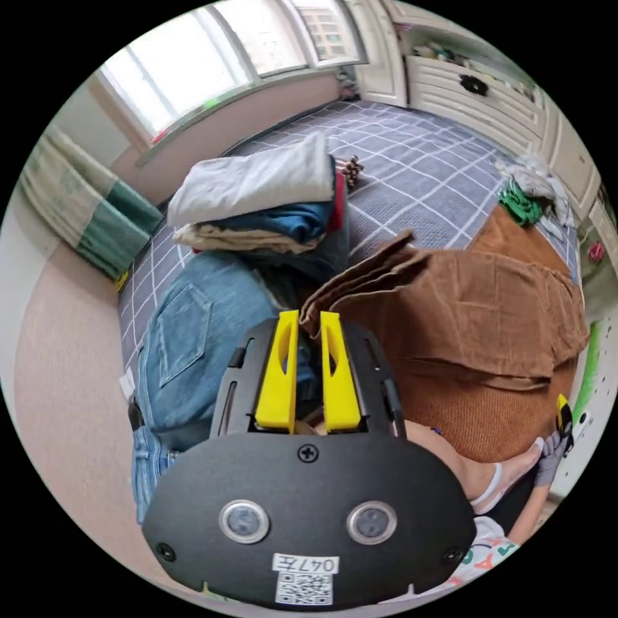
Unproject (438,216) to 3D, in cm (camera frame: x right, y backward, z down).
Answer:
(53.5, -58.4, -41.2)

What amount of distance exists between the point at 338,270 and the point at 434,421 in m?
0.488

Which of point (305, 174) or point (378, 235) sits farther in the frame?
point (378, 235)

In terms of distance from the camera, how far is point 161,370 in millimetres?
316

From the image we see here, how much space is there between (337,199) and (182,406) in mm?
586

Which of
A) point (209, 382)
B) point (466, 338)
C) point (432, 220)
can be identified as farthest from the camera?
point (432, 220)

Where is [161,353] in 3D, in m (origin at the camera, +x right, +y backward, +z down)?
(-0.354, -0.333, 0.092)

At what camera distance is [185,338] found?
326mm

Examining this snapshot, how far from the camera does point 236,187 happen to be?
340mm

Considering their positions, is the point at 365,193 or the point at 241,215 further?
the point at 365,193

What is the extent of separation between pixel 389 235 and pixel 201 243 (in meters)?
0.628

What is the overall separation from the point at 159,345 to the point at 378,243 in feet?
2.414

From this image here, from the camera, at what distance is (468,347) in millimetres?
404

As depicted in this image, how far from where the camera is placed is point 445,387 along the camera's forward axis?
397mm

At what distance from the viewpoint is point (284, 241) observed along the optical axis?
1.217 ft

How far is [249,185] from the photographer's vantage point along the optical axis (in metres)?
0.331

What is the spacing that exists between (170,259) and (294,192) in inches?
39.45

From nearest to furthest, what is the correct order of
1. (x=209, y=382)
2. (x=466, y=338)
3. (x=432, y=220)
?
(x=209, y=382) < (x=466, y=338) < (x=432, y=220)

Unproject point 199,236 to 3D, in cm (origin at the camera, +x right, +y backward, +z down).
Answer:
(-32.3, -43.4, -22.4)

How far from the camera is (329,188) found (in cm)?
30.9

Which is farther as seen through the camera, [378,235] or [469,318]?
[378,235]

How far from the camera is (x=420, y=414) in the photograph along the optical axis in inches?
15.29

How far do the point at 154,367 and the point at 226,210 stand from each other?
15.99 inches
